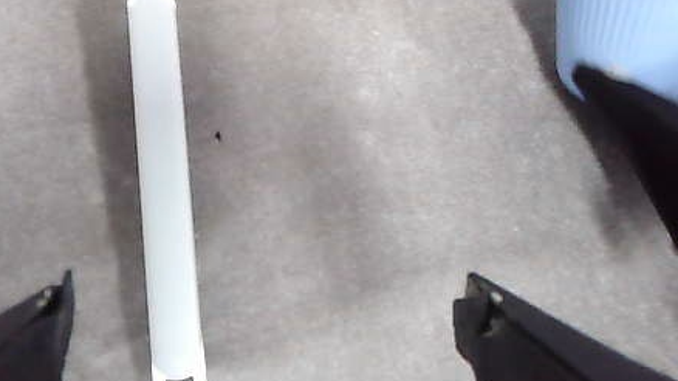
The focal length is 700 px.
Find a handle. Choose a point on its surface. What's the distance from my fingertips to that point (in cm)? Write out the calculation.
Where the fingertips would meet: at (268, 299), depth ≈ 13.3 cm
Handle: at (161, 144), depth ≈ 26.8 cm
Ahead = object depth − fingertip depth = 26.8 − 13.3 = 13.5 cm
Right of the fingertips ≈ -4.1 cm
Down from the fingertips ≈ -3.2 cm
Distance = √(ahead² + right² + down²) = √(13.5² + (-4.1)² + (-3.2)²) = 14.5 cm
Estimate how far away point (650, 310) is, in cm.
30.4
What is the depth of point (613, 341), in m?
0.297
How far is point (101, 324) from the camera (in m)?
0.263
